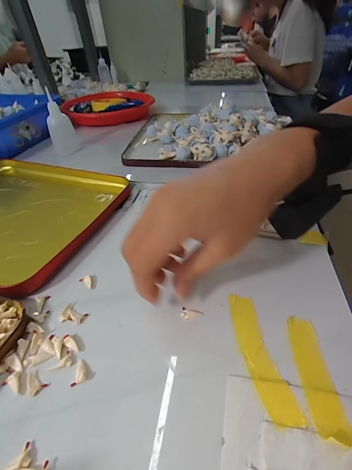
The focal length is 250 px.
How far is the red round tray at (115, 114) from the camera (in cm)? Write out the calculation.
Endpoints: (60, 110), (154, 102)
Real size ≈ 23.1 cm
Apparent size = √((154 − 60)² + (110 − 102)²) = 94 px
Distance = focal length × real size ÷ apparent size = 250 × 23.1 ÷ 94 = 61.4 cm
